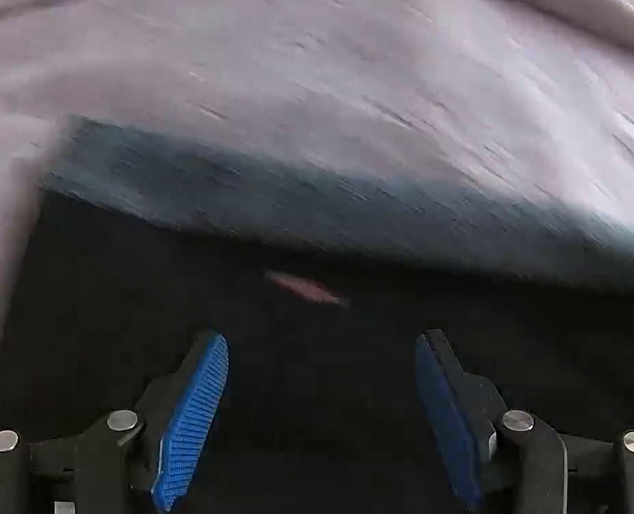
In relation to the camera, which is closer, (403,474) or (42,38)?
(403,474)

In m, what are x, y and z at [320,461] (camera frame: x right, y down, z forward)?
(0.001, 0.091, 0.170)

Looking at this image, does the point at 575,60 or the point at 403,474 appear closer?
the point at 403,474

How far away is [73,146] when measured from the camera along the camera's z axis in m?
0.207

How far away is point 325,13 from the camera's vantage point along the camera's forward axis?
232mm

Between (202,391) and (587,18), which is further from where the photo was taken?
(587,18)

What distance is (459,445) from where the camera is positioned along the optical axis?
73mm

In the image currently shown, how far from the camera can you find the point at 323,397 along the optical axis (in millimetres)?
182

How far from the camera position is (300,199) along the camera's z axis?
203mm

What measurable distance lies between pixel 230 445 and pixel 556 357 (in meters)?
0.167

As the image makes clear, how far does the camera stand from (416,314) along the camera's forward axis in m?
0.195

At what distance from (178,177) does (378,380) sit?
138 mm

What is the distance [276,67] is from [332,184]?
0.080 m

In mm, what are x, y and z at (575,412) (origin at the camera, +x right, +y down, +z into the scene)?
(135, 85, 180)

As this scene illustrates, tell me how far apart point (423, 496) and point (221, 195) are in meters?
0.171

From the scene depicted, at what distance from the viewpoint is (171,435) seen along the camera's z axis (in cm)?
7.1

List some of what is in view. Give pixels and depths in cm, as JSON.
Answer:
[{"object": "dark pants", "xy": [352, 378], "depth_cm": 18.6}, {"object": "lilac bedspread", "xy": [318, 38], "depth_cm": 22.7}]

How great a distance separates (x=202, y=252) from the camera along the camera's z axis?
0.640ft
